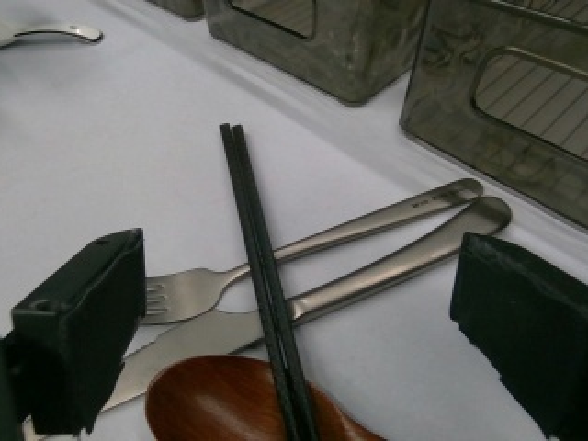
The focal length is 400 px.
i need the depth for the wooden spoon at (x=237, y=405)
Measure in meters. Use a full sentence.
The camera is separated from the wooden spoon at (x=237, y=405) by 0.135 meters.

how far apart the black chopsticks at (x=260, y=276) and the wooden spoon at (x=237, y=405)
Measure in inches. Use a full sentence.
Measured point to point, the black chopsticks at (x=260, y=276) and the wooden spoon at (x=237, y=405) are 2.0 inches apart.

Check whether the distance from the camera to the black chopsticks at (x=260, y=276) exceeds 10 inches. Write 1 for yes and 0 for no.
0

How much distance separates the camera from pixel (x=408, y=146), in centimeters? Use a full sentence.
The distance from the camera to pixel (x=408, y=146) is 22.1 centimeters.

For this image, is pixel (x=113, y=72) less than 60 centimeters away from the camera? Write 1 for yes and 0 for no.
1

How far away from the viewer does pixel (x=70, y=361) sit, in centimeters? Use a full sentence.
From where the picture was taken, pixel (x=70, y=361) is about 5.9 centimeters away.

